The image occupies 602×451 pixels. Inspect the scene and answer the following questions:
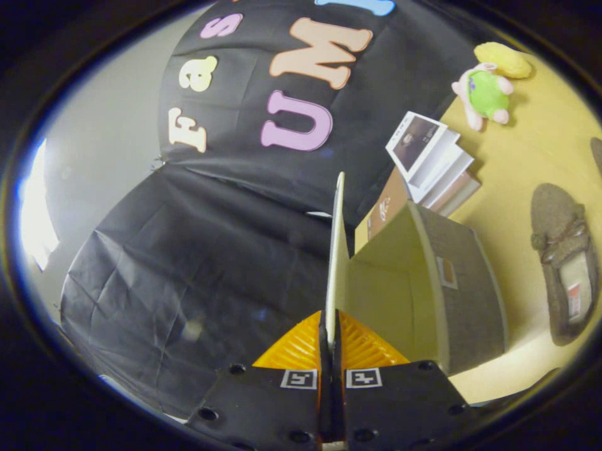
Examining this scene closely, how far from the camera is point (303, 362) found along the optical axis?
78 millimetres

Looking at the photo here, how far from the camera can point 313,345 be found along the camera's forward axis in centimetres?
9.4

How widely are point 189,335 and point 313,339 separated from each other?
26.06 inches

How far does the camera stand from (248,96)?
71.1 cm

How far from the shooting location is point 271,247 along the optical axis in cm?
89.0

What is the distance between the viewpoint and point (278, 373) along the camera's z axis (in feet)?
0.208

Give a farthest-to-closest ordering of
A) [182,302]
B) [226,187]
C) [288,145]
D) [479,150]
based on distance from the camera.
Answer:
[226,187], [288,145], [182,302], [479,150]

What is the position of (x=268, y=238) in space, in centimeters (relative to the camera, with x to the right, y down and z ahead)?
(-15.0, 6.5, 92.2)

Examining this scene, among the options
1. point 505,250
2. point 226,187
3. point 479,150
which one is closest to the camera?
point 505,250

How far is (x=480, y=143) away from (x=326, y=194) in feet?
2.750

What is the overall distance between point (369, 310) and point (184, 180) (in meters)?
1.191

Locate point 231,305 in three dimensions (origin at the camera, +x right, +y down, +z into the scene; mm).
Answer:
(-255, 317, 651)

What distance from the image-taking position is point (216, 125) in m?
0.866

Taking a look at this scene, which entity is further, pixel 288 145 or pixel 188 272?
pixel 288 145

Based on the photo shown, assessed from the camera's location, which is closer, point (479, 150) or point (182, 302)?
point (479, 150)

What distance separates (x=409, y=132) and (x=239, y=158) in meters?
0.843

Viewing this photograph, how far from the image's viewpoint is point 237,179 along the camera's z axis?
111.8cm

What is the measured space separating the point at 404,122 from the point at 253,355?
39.22 inches

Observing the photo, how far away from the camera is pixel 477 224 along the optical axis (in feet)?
0.953

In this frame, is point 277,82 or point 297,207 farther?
point 297,207

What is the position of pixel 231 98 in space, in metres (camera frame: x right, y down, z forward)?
(-0.346, -0.660, 0.727)

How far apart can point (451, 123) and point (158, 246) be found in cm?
118.6

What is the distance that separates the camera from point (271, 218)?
1.035 m
